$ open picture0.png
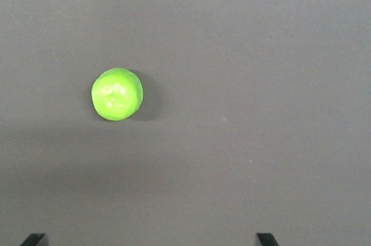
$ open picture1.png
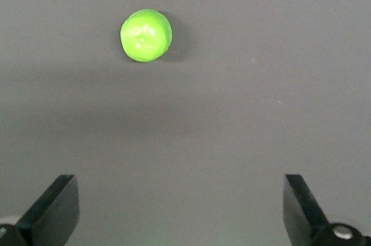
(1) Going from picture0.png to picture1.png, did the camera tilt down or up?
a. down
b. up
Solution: a
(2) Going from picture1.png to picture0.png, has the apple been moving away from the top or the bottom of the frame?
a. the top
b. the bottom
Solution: a
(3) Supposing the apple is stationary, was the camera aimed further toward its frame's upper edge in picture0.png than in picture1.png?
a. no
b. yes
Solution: b
